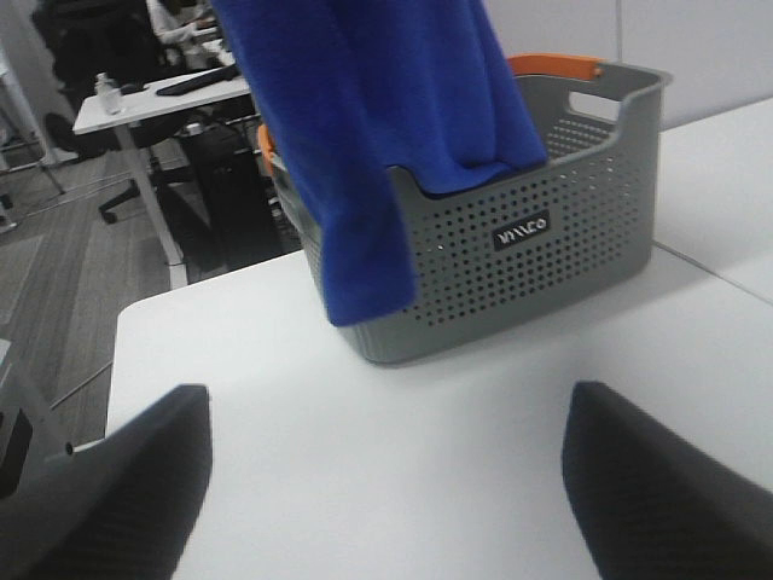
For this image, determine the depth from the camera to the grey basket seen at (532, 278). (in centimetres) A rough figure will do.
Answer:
46
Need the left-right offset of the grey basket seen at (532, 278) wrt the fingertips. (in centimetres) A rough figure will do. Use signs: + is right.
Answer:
12
